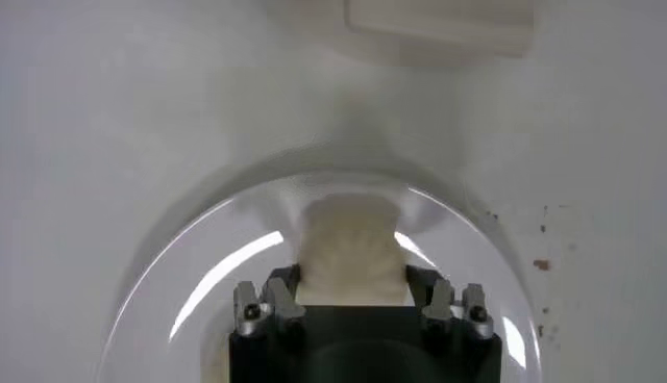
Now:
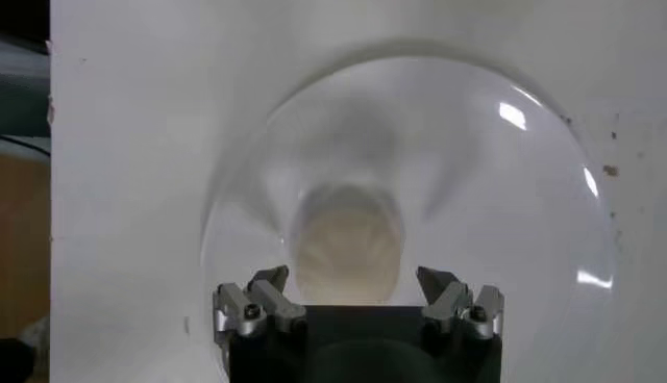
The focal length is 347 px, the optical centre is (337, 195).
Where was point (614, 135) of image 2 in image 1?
[543, 229]
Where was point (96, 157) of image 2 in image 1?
out of view
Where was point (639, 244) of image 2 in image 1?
[575, 340]
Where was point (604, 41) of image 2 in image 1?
[528, 134]
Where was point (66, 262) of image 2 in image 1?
out of view
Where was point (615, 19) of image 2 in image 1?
[537, 112]
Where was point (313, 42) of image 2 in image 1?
[221, 146]
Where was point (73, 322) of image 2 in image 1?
out of view
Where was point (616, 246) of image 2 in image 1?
[551, 343]
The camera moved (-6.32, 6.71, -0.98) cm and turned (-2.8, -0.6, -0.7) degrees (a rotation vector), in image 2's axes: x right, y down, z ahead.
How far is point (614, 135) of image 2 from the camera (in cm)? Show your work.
Match in image 1: (543, 229)
Lens distortion: small
Without the rotation = (543, 229) rotated by (2.8, 0.6, 0.7) degrees = (547, 215)
Shift in y = 215 - 135 = 80 px
Pixels from centre = 215 - 195 = 20 px
Depth = (focal length × move down - pixels from centre × move ahead) / shift = (347 × 6.71 - 20 × (-0.98)) / 80 = (2328.37 - (-19.6)) / 80 = 2347.97 / 80 = 29.3 cm
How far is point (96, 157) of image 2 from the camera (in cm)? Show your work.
Match in image 1: out of view, so can't triangulate
Estimated depth ≈ 25.2 cm
